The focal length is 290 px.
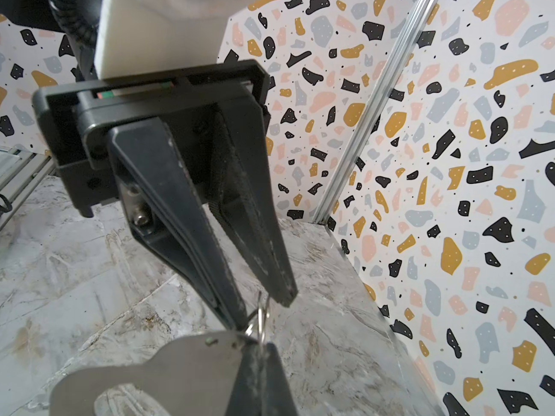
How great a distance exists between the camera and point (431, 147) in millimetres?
629

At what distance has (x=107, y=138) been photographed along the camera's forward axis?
10.0cm

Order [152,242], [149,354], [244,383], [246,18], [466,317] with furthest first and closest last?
[246,18], [466,317], [149,354], [152,242], [244,383]

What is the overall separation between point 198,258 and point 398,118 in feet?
2.400

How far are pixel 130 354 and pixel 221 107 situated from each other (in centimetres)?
38.0

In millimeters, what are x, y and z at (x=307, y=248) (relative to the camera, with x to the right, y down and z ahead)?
(73, 93, 738)

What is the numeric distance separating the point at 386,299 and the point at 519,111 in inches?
16.49

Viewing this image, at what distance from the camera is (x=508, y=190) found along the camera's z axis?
49.5cm

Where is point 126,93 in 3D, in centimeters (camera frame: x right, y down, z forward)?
(-6.1, -4.3, 10.9)

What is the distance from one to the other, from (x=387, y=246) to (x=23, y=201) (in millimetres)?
761

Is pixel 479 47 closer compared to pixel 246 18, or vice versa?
pixel 479 47

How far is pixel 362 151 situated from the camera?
32.31 inches

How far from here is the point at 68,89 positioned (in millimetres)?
102

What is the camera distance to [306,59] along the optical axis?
698 millimetres

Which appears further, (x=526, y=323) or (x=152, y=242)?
(x=526, y=323)

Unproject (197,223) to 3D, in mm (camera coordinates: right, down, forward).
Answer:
(-29, 5, 103)

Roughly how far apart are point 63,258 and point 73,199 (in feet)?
1.376

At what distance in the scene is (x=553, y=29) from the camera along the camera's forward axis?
18.43 inches

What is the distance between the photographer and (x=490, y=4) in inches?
21.99

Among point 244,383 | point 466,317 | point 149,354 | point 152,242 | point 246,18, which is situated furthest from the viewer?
point 246,18

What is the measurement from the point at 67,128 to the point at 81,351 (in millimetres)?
358

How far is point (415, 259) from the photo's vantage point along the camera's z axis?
0.627m
